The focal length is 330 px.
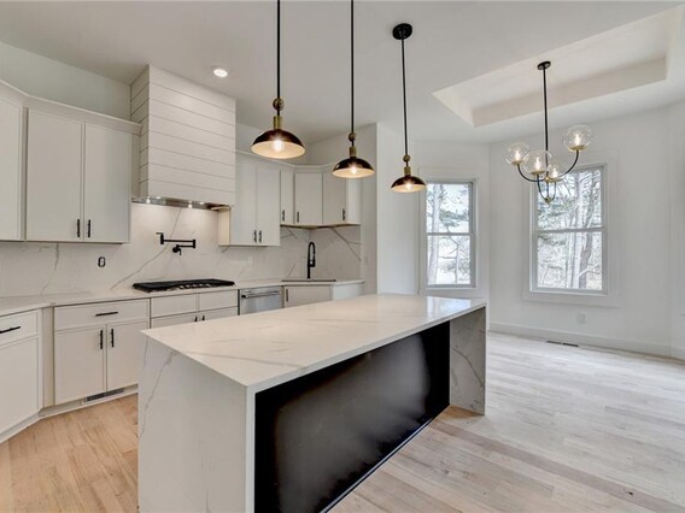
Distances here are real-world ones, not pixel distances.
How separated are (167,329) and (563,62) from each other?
4198 mm

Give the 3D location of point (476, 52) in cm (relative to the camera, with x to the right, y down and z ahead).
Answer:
(113, -172, 284)

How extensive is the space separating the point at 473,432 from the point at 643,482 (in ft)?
2.89

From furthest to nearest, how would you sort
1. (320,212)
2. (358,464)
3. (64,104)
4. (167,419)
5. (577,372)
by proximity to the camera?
(320,212) → (577,372) → (64,104) → (358,464) → (167,419)

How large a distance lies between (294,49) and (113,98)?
186 centimetres

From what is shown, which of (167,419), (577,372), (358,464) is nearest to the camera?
(167,419)

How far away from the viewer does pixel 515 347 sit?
172 inches

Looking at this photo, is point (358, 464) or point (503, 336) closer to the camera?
point (358, 464)

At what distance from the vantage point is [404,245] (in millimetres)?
4740

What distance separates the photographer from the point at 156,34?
8.30 ft

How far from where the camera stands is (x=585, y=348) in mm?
4336

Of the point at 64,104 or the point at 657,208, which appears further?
the point at 657,208

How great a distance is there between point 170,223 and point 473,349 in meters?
3.21

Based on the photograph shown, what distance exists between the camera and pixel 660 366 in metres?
3.64

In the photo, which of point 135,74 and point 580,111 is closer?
point 135,74

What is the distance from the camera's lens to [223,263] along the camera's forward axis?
4.04 m

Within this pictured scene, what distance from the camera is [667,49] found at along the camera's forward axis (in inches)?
123

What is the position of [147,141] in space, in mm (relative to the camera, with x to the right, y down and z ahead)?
(-1743, -1029, 2956)

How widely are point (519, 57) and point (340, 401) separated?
124 inches

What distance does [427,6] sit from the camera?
91.0 inches

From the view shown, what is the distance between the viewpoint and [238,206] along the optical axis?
12.6 ft

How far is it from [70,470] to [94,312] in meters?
1.13

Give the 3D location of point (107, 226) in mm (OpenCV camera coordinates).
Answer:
(-2065, -259, 2901)
